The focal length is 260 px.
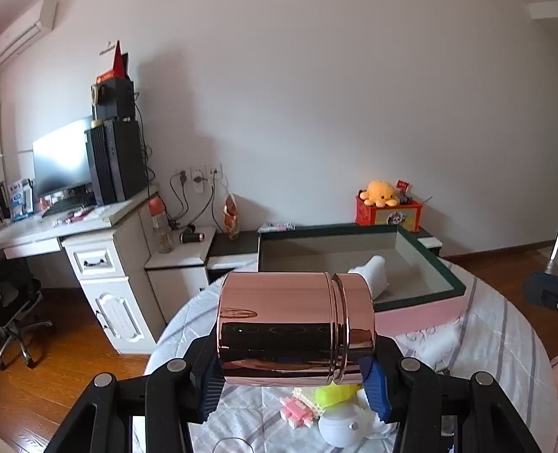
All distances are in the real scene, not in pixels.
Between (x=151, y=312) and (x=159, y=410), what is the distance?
1230mm

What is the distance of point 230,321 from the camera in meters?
0.084

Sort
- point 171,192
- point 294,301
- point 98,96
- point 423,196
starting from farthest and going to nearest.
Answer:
point 423,196 > point 171,192 > point 98,96 > point 294,301

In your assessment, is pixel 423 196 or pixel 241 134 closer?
pixel 241 134

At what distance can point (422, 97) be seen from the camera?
4.090 feet

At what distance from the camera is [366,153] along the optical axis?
53.31 inches

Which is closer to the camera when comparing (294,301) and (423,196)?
(294,301)

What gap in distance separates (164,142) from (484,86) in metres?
2.092

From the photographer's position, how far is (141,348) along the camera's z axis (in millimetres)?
1062

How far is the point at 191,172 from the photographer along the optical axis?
1.322 m

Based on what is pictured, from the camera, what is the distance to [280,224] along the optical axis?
56.64 inches

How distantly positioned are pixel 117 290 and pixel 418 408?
115.8cm

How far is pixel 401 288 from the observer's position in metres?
0.379

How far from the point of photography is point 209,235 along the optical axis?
4.317 ft

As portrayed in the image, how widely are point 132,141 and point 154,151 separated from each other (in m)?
0.192

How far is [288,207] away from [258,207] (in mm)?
162

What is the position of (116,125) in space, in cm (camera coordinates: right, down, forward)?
(-70.4, -44.9, 91.3)

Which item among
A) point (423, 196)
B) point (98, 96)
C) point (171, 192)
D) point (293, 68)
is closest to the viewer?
point (98, 96)

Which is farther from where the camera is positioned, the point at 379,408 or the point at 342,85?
the point at 342,85

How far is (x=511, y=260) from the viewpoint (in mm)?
1587

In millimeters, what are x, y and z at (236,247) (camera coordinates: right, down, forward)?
(-208, 100, 1262)

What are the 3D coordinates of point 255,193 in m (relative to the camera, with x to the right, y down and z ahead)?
(-0.129, -0.178, 1.392)

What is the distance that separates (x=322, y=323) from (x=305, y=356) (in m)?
0.013
